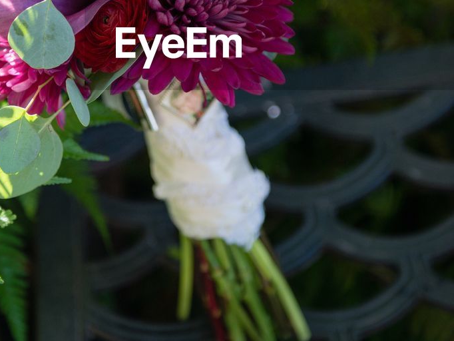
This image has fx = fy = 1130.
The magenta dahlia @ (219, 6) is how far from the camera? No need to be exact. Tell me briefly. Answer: Roughly 694 millimetres from the viewpoint.
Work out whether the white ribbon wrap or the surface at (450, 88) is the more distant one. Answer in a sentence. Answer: The surface at (450, 88) is farther.
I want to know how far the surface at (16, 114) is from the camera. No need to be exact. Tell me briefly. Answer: Around 703 millimetres.
